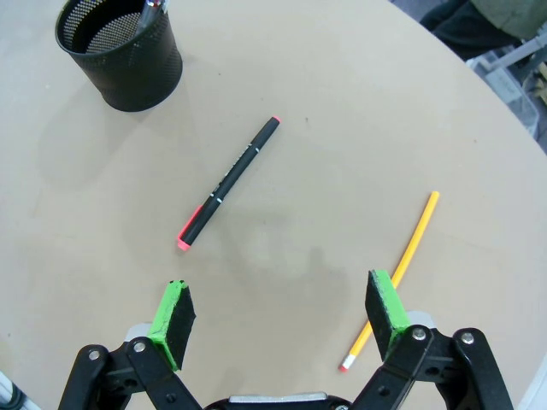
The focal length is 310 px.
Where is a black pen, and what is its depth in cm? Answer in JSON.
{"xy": [203, 213], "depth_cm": 23.7}
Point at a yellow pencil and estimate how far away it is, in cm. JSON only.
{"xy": [419, 232], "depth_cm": 26.1}
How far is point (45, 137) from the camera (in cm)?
22.7
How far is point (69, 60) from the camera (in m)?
0.235
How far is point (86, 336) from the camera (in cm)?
22.0
